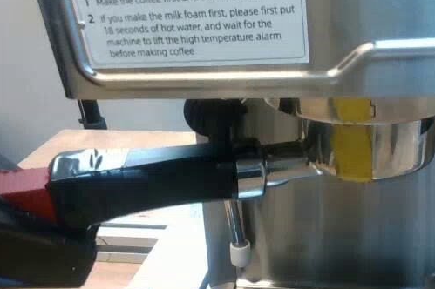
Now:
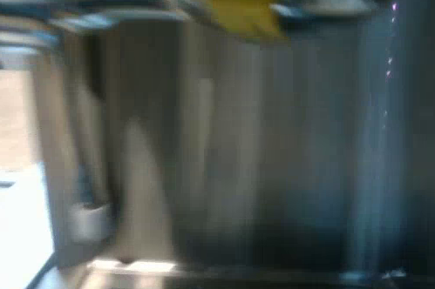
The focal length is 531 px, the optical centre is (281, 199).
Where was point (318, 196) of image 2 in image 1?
[393, 233]
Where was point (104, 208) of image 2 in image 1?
[250, 245]
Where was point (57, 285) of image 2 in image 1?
out of view
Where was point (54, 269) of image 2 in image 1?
[211, 286]
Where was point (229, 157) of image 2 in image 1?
[333, 209]
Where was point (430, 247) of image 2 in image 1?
out of view
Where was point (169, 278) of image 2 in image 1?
out of view
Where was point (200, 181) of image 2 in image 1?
[313, 225]
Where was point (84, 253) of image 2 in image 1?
[231, 275]
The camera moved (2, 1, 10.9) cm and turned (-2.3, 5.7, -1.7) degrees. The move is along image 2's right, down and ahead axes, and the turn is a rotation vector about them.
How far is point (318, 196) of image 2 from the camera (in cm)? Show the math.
In image 1: (393, 233)
Lens distortion: small
Corrected for the turn = (393, 233) rotated by (2.3, -5.7, 1.7) degrees = (338, 214)
Disparity in x = 338 - 318 = 20 px
Pixels from centre = 338 - 281 = 57 px
Depth = (focal length * move right - pixels from centre * move ahead) / disparity = (531 * 2 - 57 * 10.9) / 20 = (1062 - 621.3) / 20 = 440.7 / 20 = 22.0 cm
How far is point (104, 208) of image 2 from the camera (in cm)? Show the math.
In image 1: (250, 245)
Lens distortion: small
Corrected for the turn = (250, 245) rotated by (2.3, -5.7, 1.7) degrees = (196, 222)
Disparity in x = 196 - 104 = 92 px
Pixels from centre = 196 - 281 = -85 px
Depth = (focal length * move right - pixels from centre * move ahead) / disparity = (531 * 2 - (-85) * 10.9) / 92 = (1062 - (-926.5)) / 92 = 1988.5 / 92 = 21.6 cm
